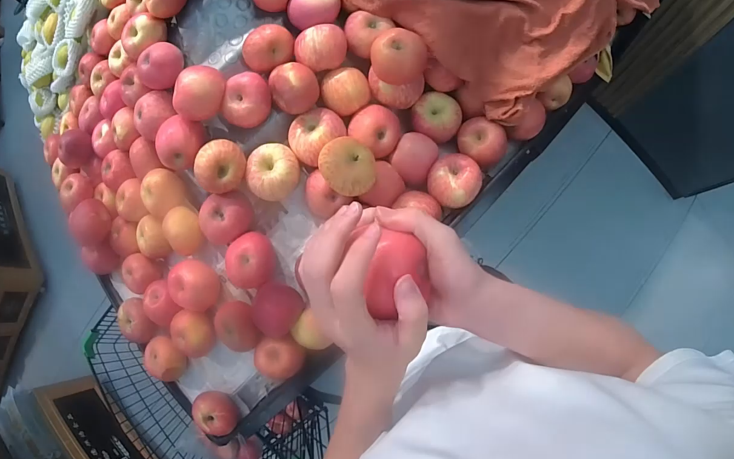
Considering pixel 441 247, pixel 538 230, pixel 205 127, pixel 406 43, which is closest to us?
pixel 441 247

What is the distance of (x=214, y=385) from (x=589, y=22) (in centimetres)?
84.7

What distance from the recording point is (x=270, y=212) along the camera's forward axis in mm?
563

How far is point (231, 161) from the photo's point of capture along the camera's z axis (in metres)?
0.476

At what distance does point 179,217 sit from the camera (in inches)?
19.70

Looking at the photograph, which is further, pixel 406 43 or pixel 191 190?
pixel 191 190

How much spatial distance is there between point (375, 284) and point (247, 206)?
0.344 m

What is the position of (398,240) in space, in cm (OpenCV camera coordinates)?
(2.4, 0.8, 28.0)

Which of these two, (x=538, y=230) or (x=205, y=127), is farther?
(x=538, y=230)

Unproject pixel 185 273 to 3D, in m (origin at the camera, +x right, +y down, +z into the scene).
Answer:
(-0.269, 0.067, 0.502)

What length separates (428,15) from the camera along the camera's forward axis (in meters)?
0.440

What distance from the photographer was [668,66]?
0.869 metres

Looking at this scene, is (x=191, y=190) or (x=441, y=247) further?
(x=191, y=190)

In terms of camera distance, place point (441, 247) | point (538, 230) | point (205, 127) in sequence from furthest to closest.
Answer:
point (538, 230), point (205, 127), point (441, 247)

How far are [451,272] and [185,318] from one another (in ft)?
1.403

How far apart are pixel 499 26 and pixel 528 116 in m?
0.141

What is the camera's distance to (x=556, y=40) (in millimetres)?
446

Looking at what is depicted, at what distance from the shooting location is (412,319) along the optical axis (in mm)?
262

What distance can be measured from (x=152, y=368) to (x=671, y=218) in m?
1.900

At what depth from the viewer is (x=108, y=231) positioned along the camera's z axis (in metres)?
0.542

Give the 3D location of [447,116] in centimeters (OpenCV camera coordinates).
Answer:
(11.9, -16.9, 52.8)

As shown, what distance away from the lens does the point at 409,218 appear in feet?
0.921

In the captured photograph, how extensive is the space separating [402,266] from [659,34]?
1239 mm
